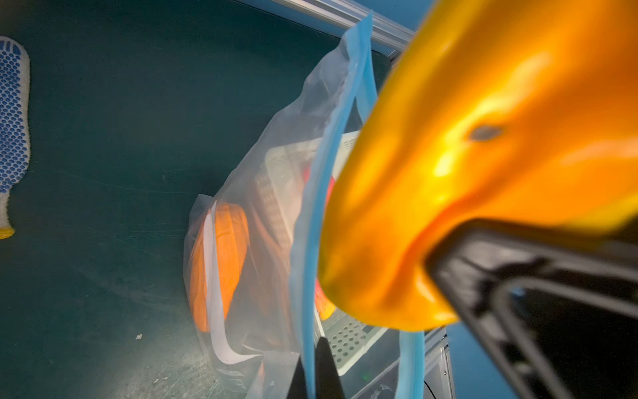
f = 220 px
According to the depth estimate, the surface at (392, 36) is 455 mm from the camera.
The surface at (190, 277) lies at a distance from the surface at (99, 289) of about 94 mm.
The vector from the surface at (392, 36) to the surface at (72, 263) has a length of 616 mm.
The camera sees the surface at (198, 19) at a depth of 332 mm.
